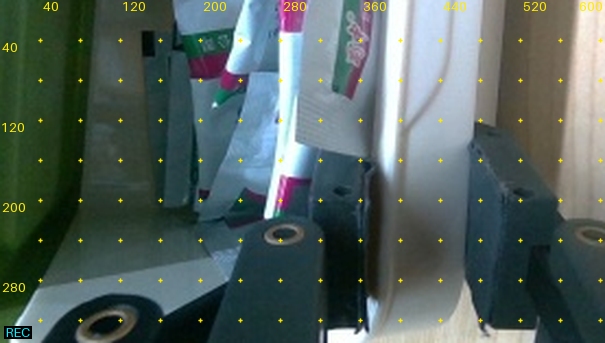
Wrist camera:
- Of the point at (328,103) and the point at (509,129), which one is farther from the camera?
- I'd go with the point at (509,129).
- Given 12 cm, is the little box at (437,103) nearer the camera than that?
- Yep
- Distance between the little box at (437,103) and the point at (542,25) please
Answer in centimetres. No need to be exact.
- My estimate is 6 cm.
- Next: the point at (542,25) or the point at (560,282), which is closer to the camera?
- It looks like the point at (560,282) is nearer.
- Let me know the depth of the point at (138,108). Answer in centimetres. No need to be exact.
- Its depth is about 20 cm.
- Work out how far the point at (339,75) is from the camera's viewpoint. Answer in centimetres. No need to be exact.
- Maybe 9 cm.
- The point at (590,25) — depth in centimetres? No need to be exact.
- The point at (590,25) sits about 11 cm away.
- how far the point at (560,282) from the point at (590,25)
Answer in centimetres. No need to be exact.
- Just about 8 cm.
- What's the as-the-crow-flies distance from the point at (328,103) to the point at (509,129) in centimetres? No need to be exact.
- approx 7 cm
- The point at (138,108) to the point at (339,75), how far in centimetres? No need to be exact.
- 13 cm or so.
